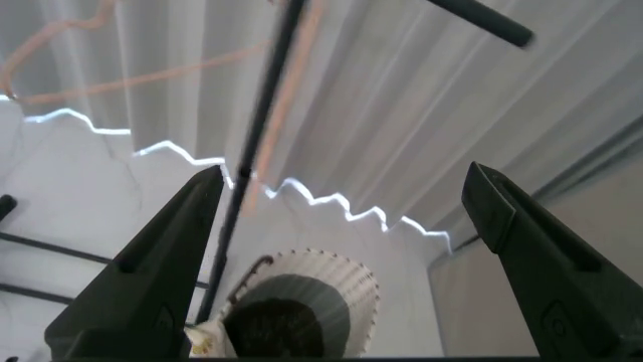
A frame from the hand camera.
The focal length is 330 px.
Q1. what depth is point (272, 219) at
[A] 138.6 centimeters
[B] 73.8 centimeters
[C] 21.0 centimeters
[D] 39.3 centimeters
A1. [A] 138.6 centimeters

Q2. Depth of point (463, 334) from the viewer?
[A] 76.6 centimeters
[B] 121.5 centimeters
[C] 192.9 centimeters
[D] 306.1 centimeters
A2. [B] 121.5 centimeters

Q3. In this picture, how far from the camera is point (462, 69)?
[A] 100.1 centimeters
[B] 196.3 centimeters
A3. [A] 100.1 centimeters

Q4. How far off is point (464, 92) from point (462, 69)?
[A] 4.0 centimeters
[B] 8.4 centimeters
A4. [B] 8.4 centimeters

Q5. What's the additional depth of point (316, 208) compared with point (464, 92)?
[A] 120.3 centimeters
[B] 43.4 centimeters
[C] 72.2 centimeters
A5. [B] 43.4 centimeters

